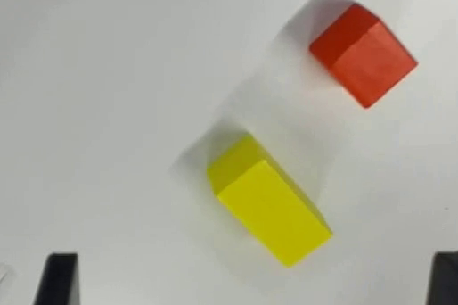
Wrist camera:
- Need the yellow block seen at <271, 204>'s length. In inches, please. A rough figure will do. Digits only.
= 3
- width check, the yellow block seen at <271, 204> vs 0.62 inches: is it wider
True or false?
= true
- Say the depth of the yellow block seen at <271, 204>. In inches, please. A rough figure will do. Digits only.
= 12
